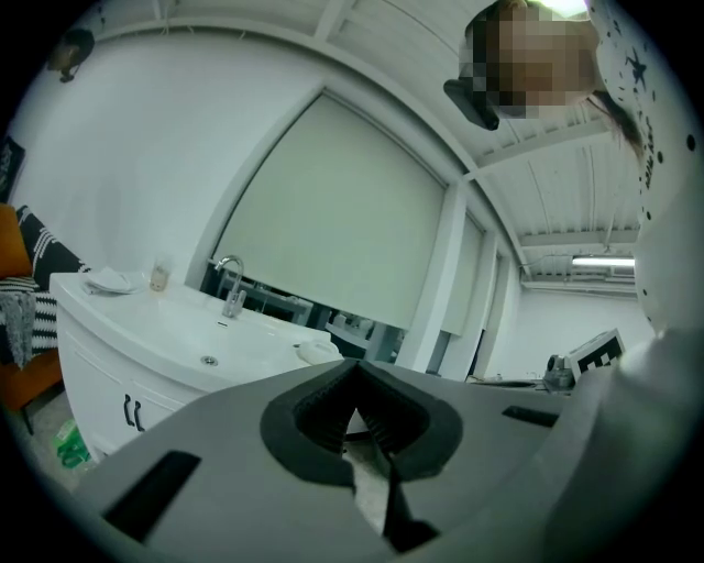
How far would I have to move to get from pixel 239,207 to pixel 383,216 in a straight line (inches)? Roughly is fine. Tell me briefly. As the crow flies, pixel 239,207 to pixel 383,216 is 39 inches.
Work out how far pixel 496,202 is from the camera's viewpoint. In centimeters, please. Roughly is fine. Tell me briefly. From the viewpoint of this photo, pixel 496,202 is 157 centimeters away.
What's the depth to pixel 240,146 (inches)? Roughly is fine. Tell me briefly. The z-distance from the camera to pixel 240,146 is 25 inches.
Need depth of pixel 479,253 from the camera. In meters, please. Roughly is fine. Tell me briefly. The camera sees pixel 479,253 at a depth of 1.97 meters.
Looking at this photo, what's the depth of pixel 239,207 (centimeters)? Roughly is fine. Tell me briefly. The depth of pixel 239,207 is 80 centimeters.
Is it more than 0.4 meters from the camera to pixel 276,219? Yes.
